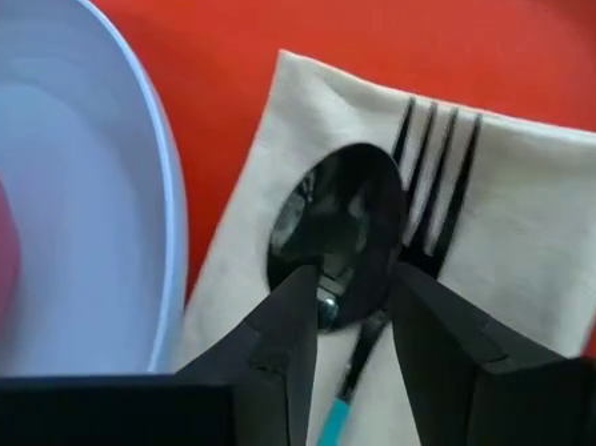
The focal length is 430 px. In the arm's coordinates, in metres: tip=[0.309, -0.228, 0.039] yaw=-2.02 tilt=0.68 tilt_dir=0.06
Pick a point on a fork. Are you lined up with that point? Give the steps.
Fork: at (428, 260)
Spot straight below the gripper: (379, 286)
Error right in the image ≈ 0.015 m
Error up in the image ≈ 0.007 m
Image right, in the arm's axes = (cos(yaw), sin(yaw)) = (cos(-2.02), sin(-2.02)) = (-0.434, -0.901)
Image up, in the arm's axes = (-sin(yaw), cos(yaw)) = (0.901, -0.434)
Move = error right × image right + error up × image up = 0.015 × (-0.434, -0.901) + 0.007 × (0.901, -0.434) = (0.000, -0.017) m
Goal = tip + move = (0.309, -0.228) + (0.000, -0.017) = (0.309, -0.245) m
Distance to move = √(0.000² + (-0.017)²) = 0.017 m
Lined up (within 0.02 m)? 0.017 < 0.02, so yes
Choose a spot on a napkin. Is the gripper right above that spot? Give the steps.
Napkin: at (562, 179)
Spot straight below the gripper: (379, 286)
Error right in the image ≈ 0.053 m
Error up in the image ≈ 0.028 m
Image right, in the arm's axes = (cos(yaw), sin(yaw)) = (cos(-2.02), sin(-2.02)) = (-0.434, -0.901)
Image up, in the arm's axes = (-sin(yaw), cos(yaw)) = (0.901, -0.434)
Move = error right × image right + error up × image up = 0.053 × (-0.434, -0.901) + 0.028 × (0.901, -0.434) = (0.002, -0.060) m
Goal = tip + move = (0.309, -0.228) + (0.002, -0.060) = (0.311, -0.288) m
Distance to move = √(0.002² + (-0.060)²) = 0.060 m
Lined up (within 0.02 m)? 0.060 ≥ 0.02, so no
